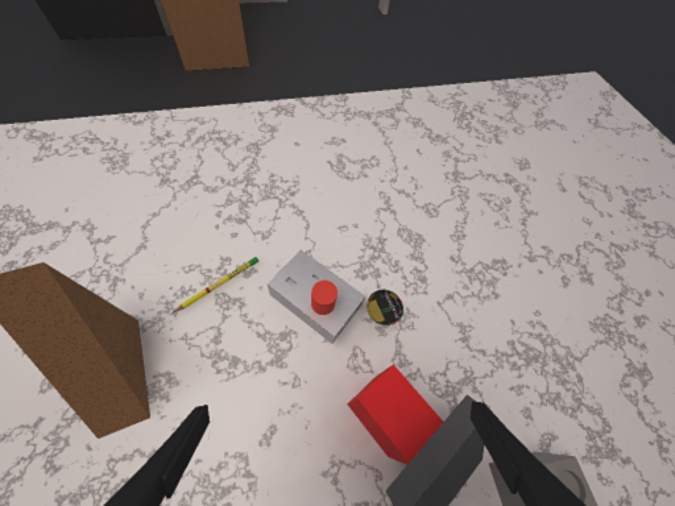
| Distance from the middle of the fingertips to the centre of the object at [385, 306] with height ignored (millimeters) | 165 millimeters |
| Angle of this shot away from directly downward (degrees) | 29° |
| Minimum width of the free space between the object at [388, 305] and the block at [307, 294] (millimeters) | 6 millimeters |
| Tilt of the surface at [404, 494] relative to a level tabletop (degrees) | 29° |
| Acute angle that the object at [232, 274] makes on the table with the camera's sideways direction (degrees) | 40° |
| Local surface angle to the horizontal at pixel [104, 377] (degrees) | 54° |
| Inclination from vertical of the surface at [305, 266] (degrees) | 90° |
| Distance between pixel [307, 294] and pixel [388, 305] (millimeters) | 120 millimeters |
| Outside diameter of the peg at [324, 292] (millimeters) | 31 millimeters |
